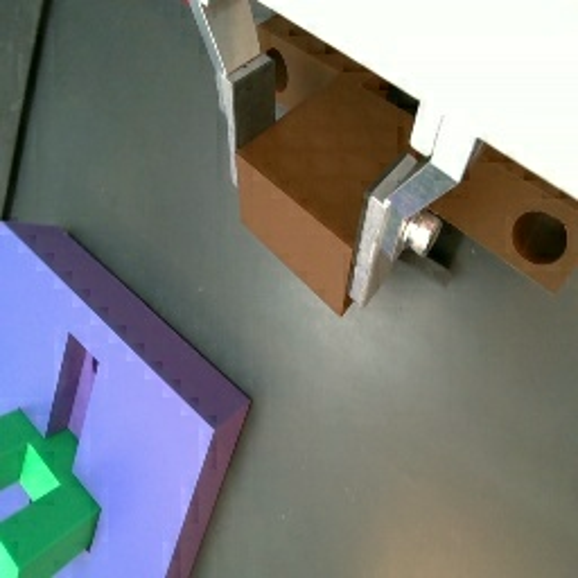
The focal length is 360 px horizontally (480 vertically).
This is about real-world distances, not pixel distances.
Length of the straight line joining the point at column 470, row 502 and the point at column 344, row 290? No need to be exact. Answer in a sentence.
Going straight from the point at column 470, row 502 to the point at column 344, row 290 covers 15 cm.
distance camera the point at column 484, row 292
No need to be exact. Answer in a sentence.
The depth of the point at column 484, row 292 is 21 cm.
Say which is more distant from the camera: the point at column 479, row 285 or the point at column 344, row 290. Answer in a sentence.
Given the point at column 479, row 285 and the point at column 344, row 290, the farther one from the lens is the point at column 479, row 285.
